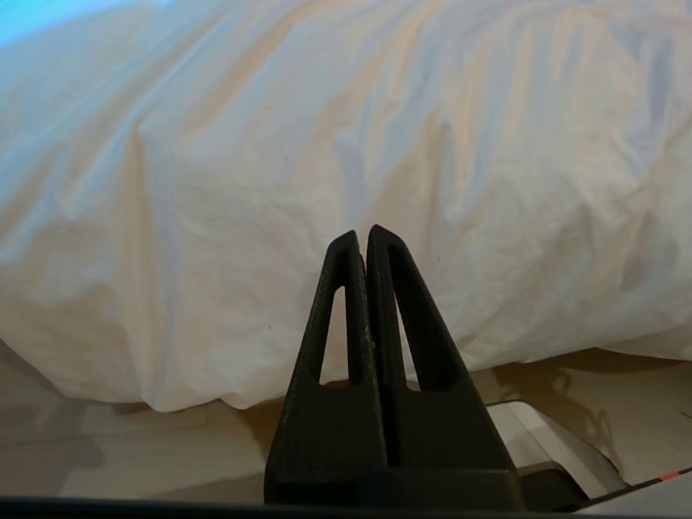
**Question:** Between point (673, 63) and point (218, 251), which is nearer the lens?
A: point (218, 251)
B: point (673, 63)
**Answer:** A: point (218, 251)

**Question:** Which is closer to the camera if you compare point (633, 159) and point (29, 437)?
A: point (29, 437)
B: point (633, 159)
**Answer:** B: point (633, 159)

**Question:** Depth of point (620, 425) from the viewer?
A: 161.3 cm
B: 101.1 cm
C: 63.4 cm
**Answer:** B: 101.1 cm

**Question:** For this image, is point (562, 389) less than 200 cm away from the camera?
A: Yes
B: No
**Answer:** A: Yes

**Question:** How far from point (524, 264) is point (620, 425)?
A: 69.9 cm
B: 100.4 cm
C: 206.8 cm
D: 144.1 cm
**Answer:** A: 69.9 cm

